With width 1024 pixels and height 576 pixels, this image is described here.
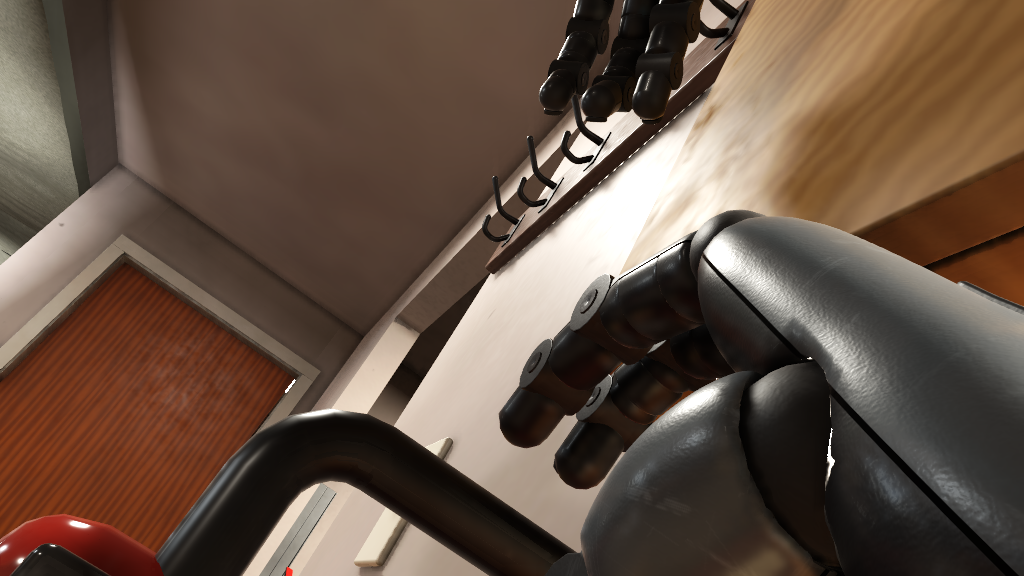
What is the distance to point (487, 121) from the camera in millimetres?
1906

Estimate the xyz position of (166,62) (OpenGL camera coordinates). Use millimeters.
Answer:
(-1196, 780, -2400)

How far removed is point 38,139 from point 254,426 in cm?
145.7

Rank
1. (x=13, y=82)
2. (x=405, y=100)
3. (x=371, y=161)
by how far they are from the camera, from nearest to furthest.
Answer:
(x=405, y=100) → (x=371, y=161) → (x=13, y=82)

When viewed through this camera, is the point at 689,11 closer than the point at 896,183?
No

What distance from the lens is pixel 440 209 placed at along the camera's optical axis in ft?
7.606

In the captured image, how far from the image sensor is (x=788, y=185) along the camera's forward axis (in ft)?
0.739

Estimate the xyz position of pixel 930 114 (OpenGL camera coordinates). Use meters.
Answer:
(0.108, 0.045, -0.179)

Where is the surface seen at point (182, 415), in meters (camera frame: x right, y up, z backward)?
(-1.425, -0.551, -2.998)

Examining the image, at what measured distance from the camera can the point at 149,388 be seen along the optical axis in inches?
117.26

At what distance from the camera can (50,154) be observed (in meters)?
2.825

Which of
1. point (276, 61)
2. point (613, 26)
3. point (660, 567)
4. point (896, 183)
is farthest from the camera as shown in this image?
point (276, 61)

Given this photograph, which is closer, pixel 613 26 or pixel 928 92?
pixel 928 92

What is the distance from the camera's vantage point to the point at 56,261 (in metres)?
2.936

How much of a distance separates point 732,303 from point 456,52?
1778 millimetres

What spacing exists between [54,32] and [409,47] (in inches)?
51.17

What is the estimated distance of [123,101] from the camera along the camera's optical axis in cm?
274.3

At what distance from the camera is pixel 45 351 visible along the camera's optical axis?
9.375ft

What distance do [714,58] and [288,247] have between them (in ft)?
8.900

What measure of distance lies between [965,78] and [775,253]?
4.47 inches

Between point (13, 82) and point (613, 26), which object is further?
point (13, 82)

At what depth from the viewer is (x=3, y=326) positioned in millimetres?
2772

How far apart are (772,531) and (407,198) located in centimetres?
233.5
